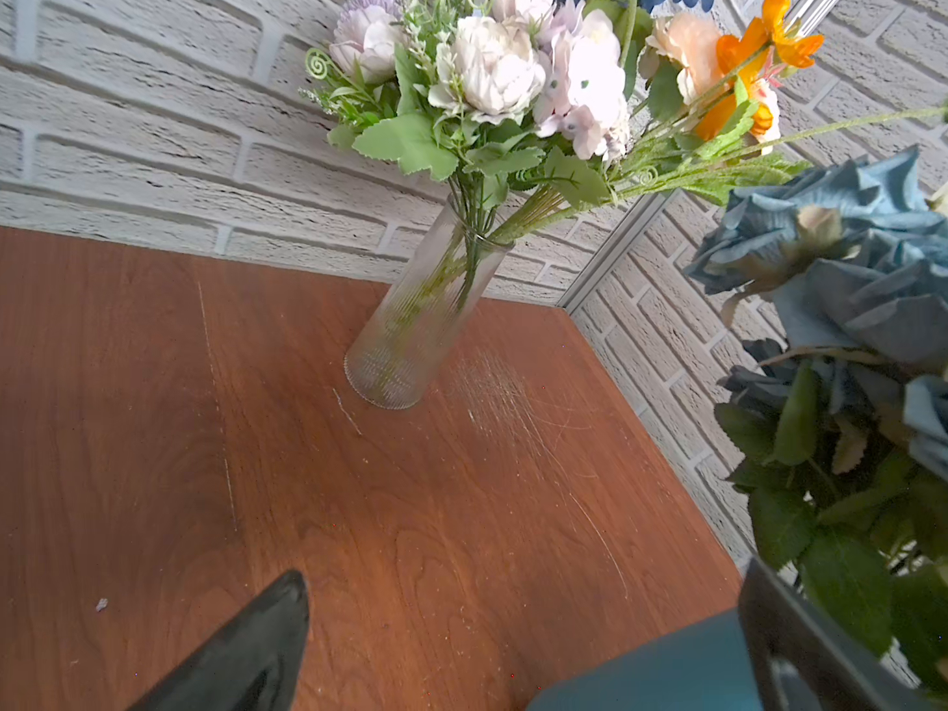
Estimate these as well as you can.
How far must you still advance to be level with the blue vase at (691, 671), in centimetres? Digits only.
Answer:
6.9
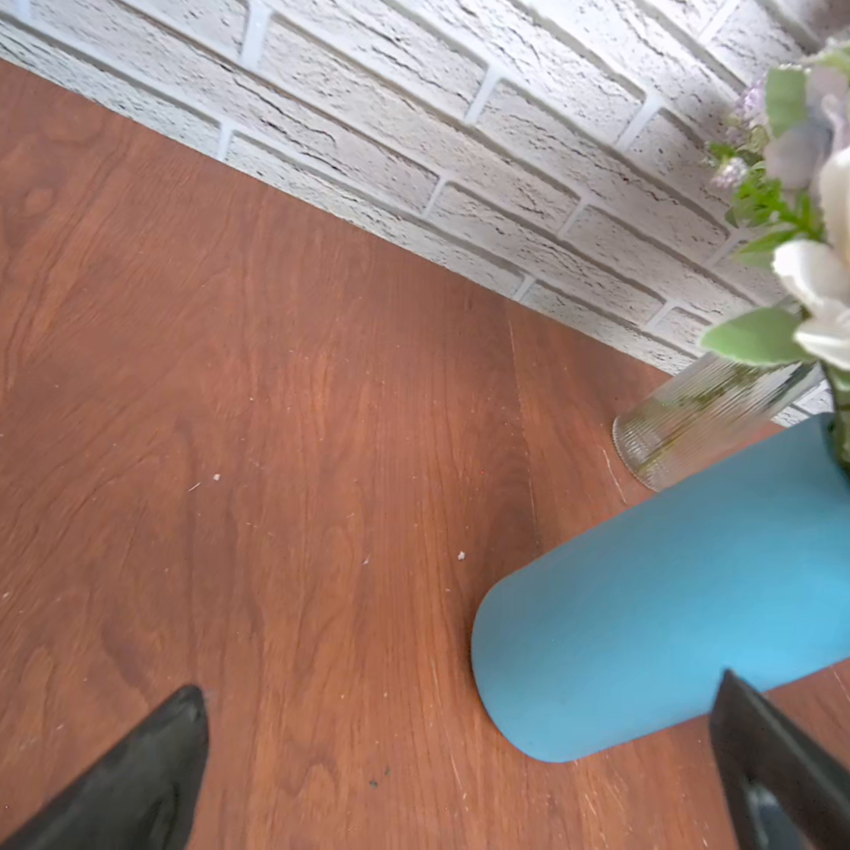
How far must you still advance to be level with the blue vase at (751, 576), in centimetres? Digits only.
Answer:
8.1
